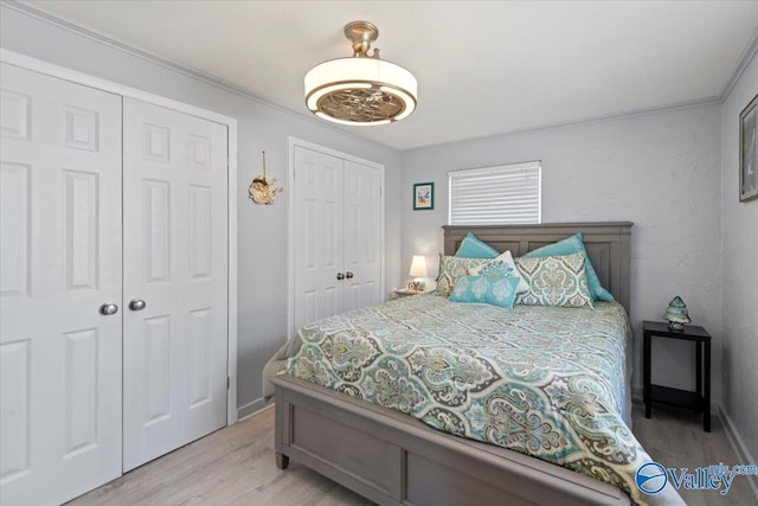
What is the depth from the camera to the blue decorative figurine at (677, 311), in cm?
269.3
